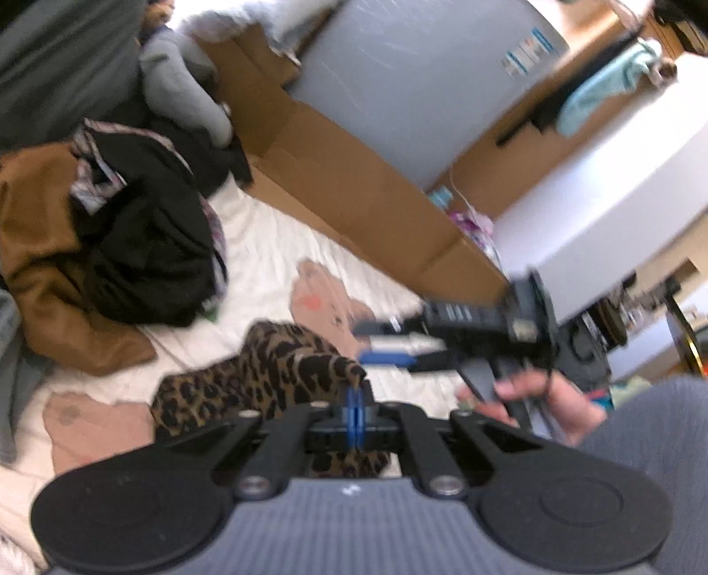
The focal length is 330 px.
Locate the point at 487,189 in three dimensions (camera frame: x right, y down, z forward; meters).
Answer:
(0.432, -0.373, 0.919)

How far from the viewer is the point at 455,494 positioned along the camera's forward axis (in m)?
0.054

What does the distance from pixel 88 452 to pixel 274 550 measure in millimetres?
347

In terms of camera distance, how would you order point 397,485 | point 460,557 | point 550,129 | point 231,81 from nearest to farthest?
point 460,557 < point 397,485 < point 231,81 < point 550,129

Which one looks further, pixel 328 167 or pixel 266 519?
pixel 328 167

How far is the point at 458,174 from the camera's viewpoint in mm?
903

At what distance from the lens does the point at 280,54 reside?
0.513m

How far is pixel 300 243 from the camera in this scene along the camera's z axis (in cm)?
64.0

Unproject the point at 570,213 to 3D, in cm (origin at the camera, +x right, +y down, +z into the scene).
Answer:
(57.8, -25.0, 69.1)

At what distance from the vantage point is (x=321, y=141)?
0.664 metres

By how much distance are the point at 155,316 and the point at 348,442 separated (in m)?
0.329

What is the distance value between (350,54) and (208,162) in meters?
0.441

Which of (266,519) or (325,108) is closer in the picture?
(266,519)

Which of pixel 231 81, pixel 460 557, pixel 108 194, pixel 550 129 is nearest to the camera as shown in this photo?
pixel 460 557

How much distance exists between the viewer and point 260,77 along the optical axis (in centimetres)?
55.3

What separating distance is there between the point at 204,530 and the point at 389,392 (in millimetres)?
546

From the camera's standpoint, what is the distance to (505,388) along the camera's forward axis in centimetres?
26.4

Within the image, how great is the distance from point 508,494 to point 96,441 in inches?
14.84

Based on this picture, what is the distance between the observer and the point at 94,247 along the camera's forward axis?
256mm

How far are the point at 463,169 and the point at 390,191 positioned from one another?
358mm

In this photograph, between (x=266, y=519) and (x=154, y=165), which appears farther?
(x=154, y=165)

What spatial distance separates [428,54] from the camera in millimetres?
574

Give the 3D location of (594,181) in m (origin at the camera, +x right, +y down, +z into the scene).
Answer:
(0.666, -0.346, 0.657)
